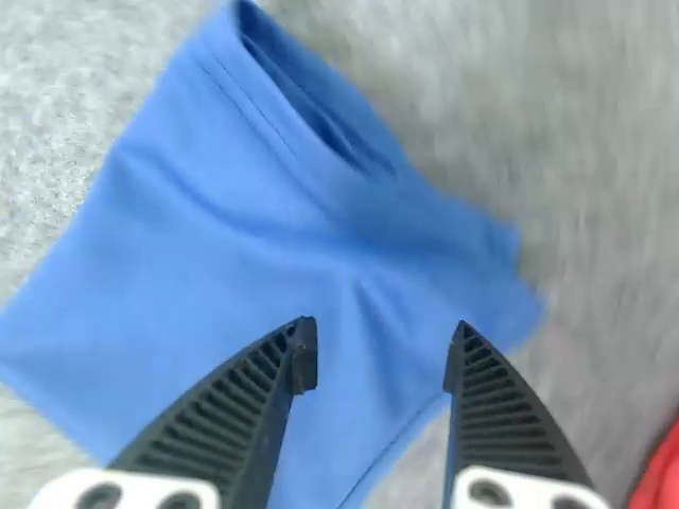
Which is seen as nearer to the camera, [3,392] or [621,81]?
[621,81]

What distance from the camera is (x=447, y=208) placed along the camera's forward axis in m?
0.179

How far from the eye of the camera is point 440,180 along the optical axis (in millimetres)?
180

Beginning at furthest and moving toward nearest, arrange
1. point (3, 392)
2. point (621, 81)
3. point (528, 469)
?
point (3, 392), point (621, 81), point (528, 469)

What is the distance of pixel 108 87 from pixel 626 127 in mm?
192

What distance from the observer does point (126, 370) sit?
0.192m

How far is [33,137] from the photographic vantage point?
18.4 centimetres

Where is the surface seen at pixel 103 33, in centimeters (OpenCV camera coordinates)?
(-9.1, -8.2, 17.8)

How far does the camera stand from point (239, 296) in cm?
18.6

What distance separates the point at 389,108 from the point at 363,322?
0.268ft

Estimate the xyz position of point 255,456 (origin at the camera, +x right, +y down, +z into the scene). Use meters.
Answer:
(-0.017, 0.037, 0.088)

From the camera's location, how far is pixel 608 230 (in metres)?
0.179

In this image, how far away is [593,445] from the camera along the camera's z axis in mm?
191

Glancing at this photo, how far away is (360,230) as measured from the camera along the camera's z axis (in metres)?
0.181

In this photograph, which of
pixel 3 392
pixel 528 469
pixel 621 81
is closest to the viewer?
pixel 528 469

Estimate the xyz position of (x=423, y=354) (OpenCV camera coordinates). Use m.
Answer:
(0.029, 0.039, 0.187)

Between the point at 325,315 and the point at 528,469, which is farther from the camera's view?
the point at 325,315

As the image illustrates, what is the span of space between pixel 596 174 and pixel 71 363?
216 mm

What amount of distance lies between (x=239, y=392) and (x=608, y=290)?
148 millimetres

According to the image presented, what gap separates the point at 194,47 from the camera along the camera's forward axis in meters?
0.175

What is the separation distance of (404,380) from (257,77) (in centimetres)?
12.7

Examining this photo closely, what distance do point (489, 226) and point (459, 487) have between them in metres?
0.120

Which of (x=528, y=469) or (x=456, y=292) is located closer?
(x=528, y=469)
